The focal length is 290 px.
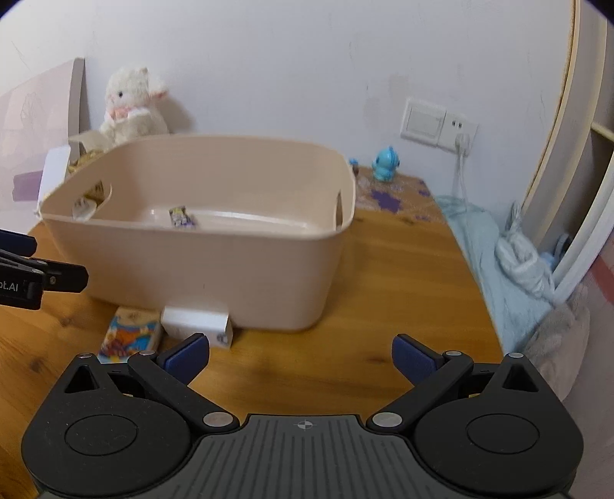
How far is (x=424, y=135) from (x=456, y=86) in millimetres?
140

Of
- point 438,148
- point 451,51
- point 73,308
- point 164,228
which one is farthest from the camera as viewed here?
point 438,148

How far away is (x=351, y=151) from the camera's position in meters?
0.579

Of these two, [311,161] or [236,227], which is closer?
[311,161]

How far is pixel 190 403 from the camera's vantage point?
0.062 metres

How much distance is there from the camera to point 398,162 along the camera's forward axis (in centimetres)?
53.2

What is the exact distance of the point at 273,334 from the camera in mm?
258

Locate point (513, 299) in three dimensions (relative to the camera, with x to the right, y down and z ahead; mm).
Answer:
(388, 55, 434)

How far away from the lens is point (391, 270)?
1.129ft

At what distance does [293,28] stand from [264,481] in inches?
24.58

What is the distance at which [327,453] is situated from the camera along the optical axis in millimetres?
47

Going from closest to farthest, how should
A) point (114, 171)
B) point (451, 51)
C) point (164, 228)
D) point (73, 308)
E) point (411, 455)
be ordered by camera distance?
point (411, 455) → point (164, 228) → point (73, 308) → point (114, 171) → point (451, 51)

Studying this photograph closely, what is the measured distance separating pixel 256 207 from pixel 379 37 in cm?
42.4

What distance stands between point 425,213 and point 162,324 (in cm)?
44.3

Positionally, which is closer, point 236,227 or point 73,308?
point 73,308

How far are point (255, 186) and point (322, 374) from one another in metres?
0.245

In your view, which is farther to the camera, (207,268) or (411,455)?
(207,268)

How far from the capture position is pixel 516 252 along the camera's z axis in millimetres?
497

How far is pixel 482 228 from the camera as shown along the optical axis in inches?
20.97

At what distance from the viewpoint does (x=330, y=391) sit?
221mm

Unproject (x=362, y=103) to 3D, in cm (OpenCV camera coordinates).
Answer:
(11.5, -34.0, 50.5)

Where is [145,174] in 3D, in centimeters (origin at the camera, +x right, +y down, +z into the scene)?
(-22.4, -13.4, 33.8)

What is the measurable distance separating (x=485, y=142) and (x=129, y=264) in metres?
0.701
